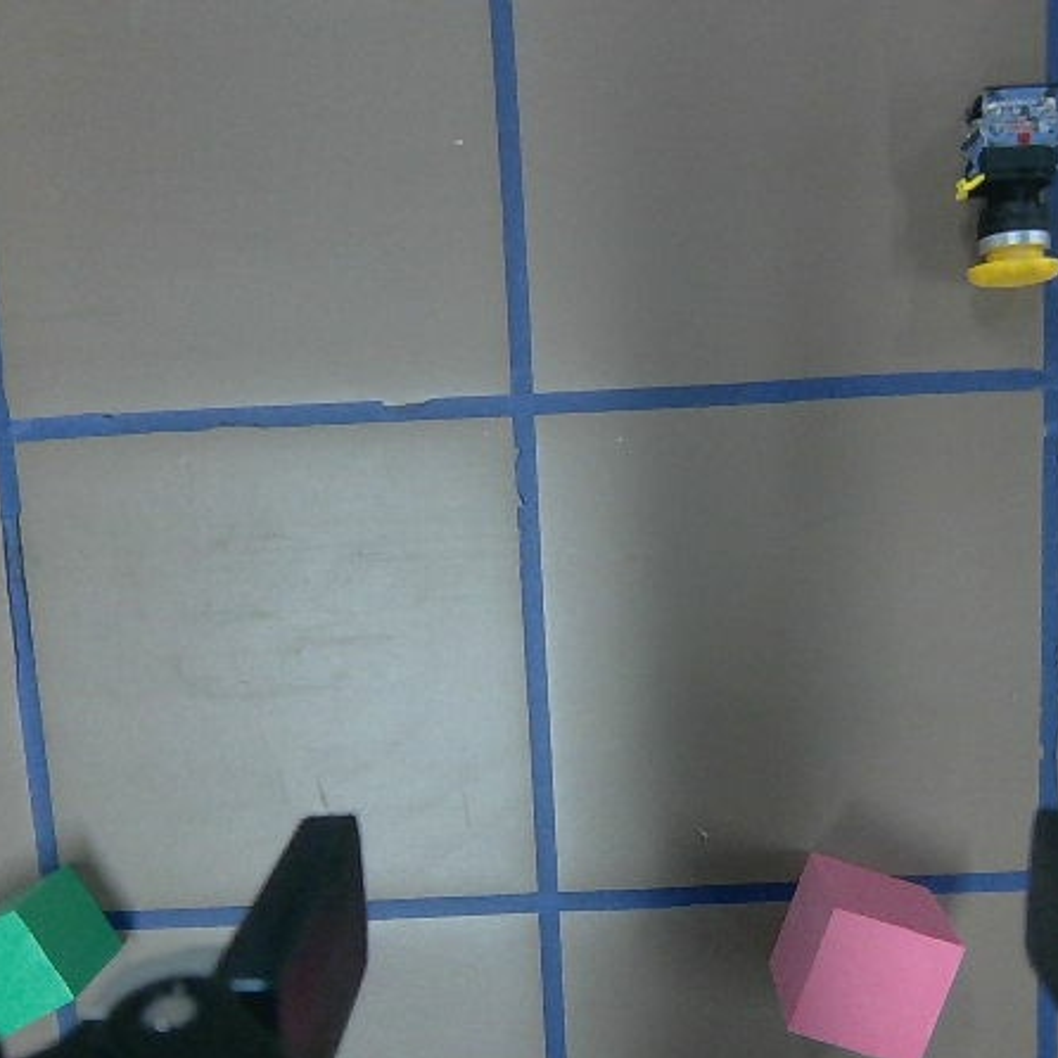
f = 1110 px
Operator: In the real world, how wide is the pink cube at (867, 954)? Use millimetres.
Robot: about 77 mm
